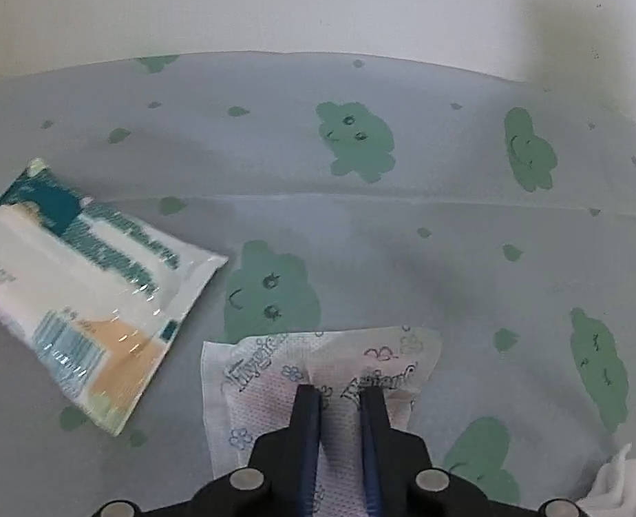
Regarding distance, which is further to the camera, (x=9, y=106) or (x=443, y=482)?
(x=9, y=106)

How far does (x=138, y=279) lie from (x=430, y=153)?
0.18 metres

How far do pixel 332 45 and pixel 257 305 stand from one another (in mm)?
194

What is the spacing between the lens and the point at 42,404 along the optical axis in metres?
0.15

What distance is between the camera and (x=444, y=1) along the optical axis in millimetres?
238

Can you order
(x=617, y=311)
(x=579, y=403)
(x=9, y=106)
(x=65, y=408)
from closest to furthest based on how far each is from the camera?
(x=65, y=408) < (x=579, y=403) < (x=617, y=311) < (x=9, y=106)

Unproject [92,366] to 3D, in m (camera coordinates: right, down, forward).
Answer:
(-0.092, 0.042, 0.151)

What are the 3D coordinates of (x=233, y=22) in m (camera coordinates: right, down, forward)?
(-0.059, -0.161, 0.253)

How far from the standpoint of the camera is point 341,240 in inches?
8.36

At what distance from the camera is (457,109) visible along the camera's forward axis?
0.884 ft

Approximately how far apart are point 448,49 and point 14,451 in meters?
0.36

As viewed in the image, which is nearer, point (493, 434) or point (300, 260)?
point (493, 434)

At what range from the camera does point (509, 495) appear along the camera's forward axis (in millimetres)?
153

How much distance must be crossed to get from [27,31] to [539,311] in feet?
1.28

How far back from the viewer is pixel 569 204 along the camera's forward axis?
245 mm

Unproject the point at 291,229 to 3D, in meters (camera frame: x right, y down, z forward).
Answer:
(-0.013, -0.014, 0.212)

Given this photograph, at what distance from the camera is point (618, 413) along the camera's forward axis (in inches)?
6.90

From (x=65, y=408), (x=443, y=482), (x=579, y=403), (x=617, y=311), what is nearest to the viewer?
(x=443, y=482)

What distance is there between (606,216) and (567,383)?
135 mm

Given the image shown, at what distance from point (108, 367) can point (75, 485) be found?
0.06m

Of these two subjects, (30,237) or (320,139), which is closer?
(30,237)

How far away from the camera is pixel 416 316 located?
195 mm

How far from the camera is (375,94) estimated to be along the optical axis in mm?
267
